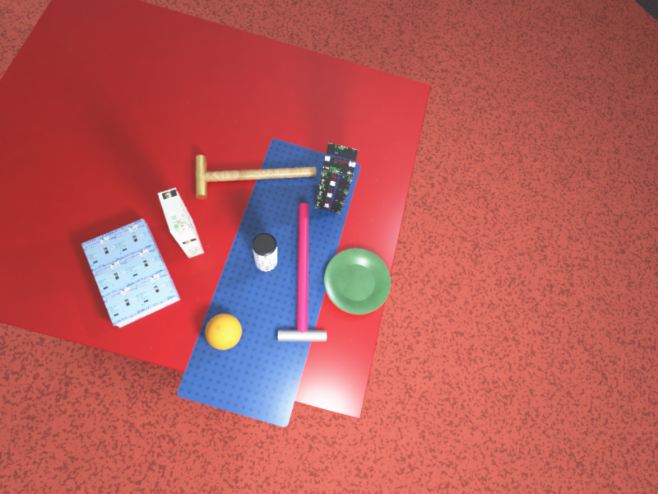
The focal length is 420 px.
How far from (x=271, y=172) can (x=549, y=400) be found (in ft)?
4.52

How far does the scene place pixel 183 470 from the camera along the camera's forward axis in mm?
1412

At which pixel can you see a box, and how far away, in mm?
(180,222), 841 mm

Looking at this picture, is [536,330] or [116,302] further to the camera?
[536,330]

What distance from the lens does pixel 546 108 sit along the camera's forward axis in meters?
2.06

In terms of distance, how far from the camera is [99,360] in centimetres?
148.7

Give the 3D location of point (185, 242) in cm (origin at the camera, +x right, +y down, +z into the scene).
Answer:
(-31.2, -1.0, 91.3)

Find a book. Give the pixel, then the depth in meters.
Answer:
(130, 272), 0.947 meters

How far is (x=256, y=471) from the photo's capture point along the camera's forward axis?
4.708 ft

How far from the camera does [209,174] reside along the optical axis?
105.2 cm

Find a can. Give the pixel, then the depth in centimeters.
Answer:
(265, 251), 89.5 centimeters

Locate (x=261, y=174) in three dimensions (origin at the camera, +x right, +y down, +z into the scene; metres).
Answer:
(-0.173, -0.185, 1.070)

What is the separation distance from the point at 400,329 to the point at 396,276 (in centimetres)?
21.4

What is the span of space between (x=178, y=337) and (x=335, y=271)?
0.39 meters

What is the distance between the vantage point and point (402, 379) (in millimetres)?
1583

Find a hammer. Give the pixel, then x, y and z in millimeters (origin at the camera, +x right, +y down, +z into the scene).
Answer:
(303,288), at (-61, 98, 990)

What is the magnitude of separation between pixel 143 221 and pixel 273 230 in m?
0.30

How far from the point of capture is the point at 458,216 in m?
1.82

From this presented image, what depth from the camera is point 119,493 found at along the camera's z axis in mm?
1371

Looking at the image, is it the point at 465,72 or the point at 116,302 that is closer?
the point at 116,302

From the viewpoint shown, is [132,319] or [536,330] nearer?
[132,319]
